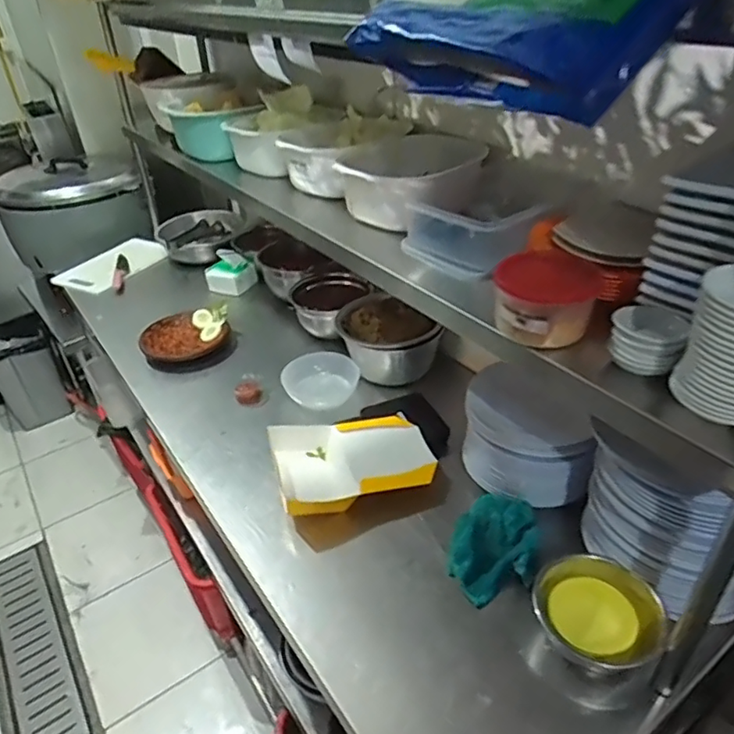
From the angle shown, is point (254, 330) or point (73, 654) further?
point (73, 654)

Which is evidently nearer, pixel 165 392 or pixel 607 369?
pixel 607 369

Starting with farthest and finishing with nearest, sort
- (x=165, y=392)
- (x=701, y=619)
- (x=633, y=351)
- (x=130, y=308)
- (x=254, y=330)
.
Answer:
1. (x=130, y=308)
2. (x=254, y=330)
3. (x=165, y=392)
4. (x=701, y=619)
5. (x=633, y=351)

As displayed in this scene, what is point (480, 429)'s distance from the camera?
0.897 meters

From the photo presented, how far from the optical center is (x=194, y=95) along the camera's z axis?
4.556ft

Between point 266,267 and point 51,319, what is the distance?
111.6 centimetres

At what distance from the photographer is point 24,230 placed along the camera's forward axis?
6.760ft

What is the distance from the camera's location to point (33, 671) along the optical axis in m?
1.723

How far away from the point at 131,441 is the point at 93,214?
0.886 m

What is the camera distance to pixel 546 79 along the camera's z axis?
0.413 metres

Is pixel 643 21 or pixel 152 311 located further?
pixel 152 311

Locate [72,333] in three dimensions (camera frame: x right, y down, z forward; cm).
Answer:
(-107.9, -12.4, 212.3)

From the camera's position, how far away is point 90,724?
1.577 m

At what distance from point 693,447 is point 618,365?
108 mm

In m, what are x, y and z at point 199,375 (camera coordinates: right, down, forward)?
(-0.372, 0.018, 1.287)

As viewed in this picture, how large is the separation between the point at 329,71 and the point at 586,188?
0.770 metres

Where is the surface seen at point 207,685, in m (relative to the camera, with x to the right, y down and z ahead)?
(-0.441, 0.882, 1.604)

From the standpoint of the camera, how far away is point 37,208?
2.076 m

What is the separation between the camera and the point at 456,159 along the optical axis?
1.044 metres

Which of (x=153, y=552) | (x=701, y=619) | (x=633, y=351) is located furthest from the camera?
(x=153, y=552)

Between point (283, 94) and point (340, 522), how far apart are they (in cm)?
92.6

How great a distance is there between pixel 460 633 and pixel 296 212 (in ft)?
2.460

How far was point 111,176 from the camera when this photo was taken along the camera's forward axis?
2.189 metres
